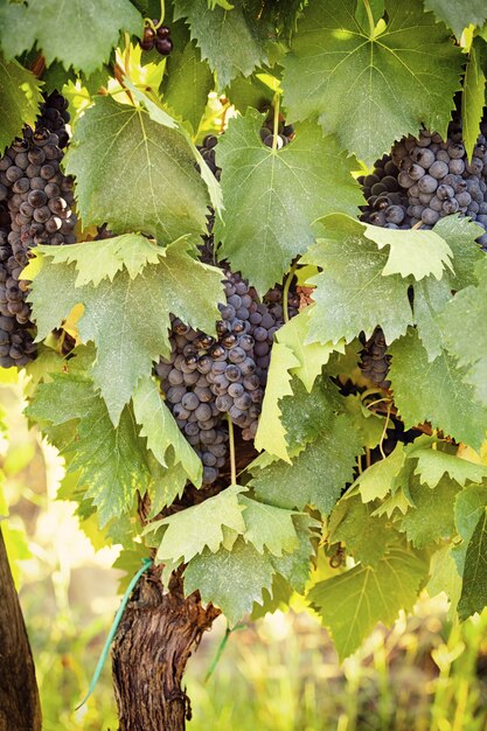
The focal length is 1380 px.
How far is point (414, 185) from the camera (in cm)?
99.5
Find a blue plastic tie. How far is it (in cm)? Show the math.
Location: (115, 629)
Opposite edges: (76, 710), (145, 558)
Size in pixels = sqrt((145 - 76)**2 + (710 - 558)**2) = 167 px
Actual size ~ 13.9 cm
Depth = focal length * actual size / size in pixels = 1380 * 13.9 / 167 = 114.9 cm
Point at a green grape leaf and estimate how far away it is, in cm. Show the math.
Location: (127, 314)
Opposite edges: (39, 333), (221, 296)
Size in pixels = sqrt((221 - 39)**2 + (333 - 296)**2) = 186 px
Actual size ~ 13.0 cm
Depth = focal length * actual size / size in pixels = 1380 * 13.0 / 186 = 96.5 cm
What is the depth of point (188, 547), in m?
0.99
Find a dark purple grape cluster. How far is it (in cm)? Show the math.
Location: (223, 370)
Opposite edges: (204, 482), (251, 289)
Size in pixels = sqrt((251 - 204)**2 + (482 - 289)**2) = 199 px
Actual size ~ 14.5 cm
Depth = focal length * actual size / size in pixels = 1380 * 14.5 / 199 = 100.6 cm
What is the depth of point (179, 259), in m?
0.96
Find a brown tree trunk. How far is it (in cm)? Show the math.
Location: (157, 654)
Opposite edges: (144, 730), (173, 573)
Size in pixels = sqrt((173 - 144)**2 + (730 - 573)**2) = 160 px
Actual size ~ 13.2 cm
Depth = focal length * actual size / size in pixels = 1380 * 13.2 / 160 = 113.8 cm
